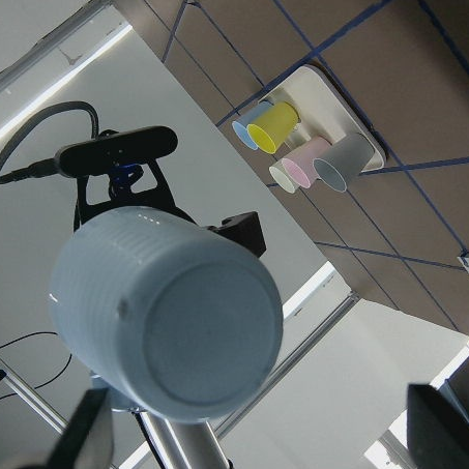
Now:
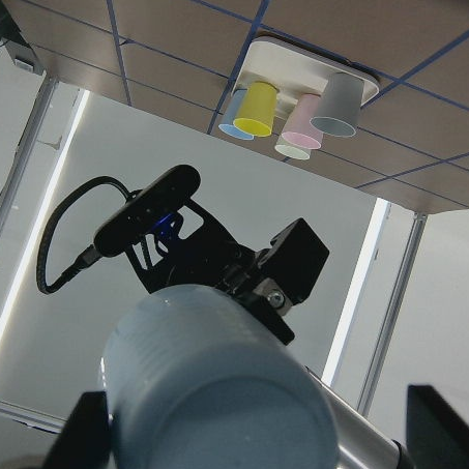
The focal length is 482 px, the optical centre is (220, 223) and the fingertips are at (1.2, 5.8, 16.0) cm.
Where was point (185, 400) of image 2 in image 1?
[183, 274]
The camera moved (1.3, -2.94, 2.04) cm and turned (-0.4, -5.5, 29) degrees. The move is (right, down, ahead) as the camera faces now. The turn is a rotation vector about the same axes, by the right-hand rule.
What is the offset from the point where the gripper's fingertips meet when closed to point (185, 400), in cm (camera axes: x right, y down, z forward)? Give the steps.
In image 1: (183, 274)
Lens distortion: small
Corrected for the turn = (183, 274) rotated by (0.4, 5.5, -29) degrees = (256, 271)
Shift in y = 271 - 400 = -129 px
Pixels from centre = 271 - 223 = 48 px
Depth = (focal length * move down - pixels from centre * move ahead) / shift = (482 * (-2.94) - 48 * 2.04) / (-129) = (-1417.08 - 97.92) / (-129) = -1515 / (-129) = 11.7 cm
Right of the camera = (x - centre x) * depth / focal length = (185 - 220) * 11.7 / 482 = -0.8 cm
Down from the camera = (y - centre y) * depth / focal length = (400 - 223) * 11.7 / 482 = 4.3 cm
From the fingertips = (right, down, depth) - fingertips = (-0.8, 4.3, 11.7) - (1.2, 5.8, 16.0) = (-2.0, -1.5, -4.3) cm
Would the fingertips close on that exact spot? no
